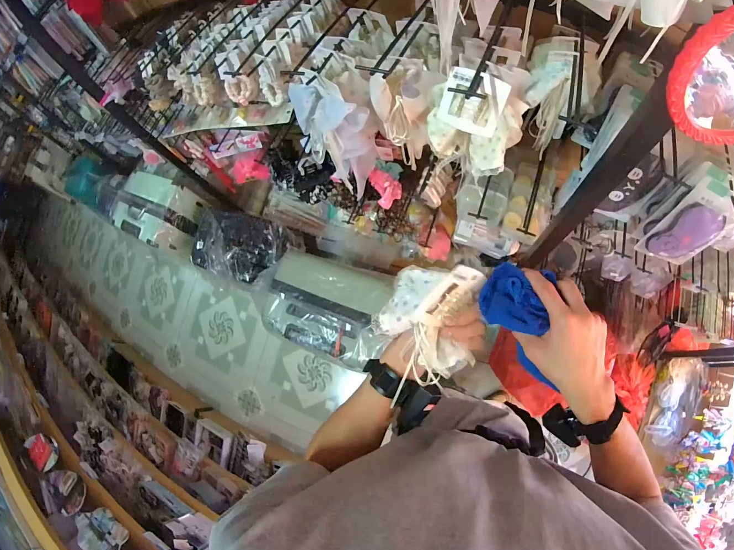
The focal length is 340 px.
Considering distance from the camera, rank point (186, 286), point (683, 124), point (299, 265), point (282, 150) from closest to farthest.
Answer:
point (683, 124) < point (282, 150) < point (299, 265) < point (186, 286)

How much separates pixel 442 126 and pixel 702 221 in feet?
1.406

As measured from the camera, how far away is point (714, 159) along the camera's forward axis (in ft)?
0.849

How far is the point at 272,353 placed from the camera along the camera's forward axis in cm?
150.3

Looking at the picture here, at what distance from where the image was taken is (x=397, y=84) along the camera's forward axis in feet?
1.324

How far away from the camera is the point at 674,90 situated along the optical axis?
0.461 feet

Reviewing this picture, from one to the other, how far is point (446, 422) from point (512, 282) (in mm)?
251

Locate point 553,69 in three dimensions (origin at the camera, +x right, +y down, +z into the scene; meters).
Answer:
(0.243, -0.291, 0.357)

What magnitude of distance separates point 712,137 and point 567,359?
0.935 feet

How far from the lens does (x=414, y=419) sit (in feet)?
1.361

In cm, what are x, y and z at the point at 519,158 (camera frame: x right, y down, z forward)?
(33.3, -26.4, 67.3)

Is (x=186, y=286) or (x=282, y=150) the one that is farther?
(x=186, y=286)

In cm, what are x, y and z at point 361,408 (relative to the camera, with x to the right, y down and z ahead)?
(-1.2, 17.0, 41.6)

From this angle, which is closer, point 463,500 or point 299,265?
point 463,500

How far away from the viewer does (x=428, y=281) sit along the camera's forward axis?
36.8 cm

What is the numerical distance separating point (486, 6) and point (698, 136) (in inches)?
9.91

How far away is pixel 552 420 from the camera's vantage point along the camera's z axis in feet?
1.146

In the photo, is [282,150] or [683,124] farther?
[282,150]

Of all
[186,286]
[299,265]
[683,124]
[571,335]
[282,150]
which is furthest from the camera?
[186,286]

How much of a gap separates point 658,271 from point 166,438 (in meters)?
1.599

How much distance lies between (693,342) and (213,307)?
2171mm

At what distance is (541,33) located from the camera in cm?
38.0

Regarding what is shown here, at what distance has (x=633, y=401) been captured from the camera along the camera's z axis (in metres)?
0.952
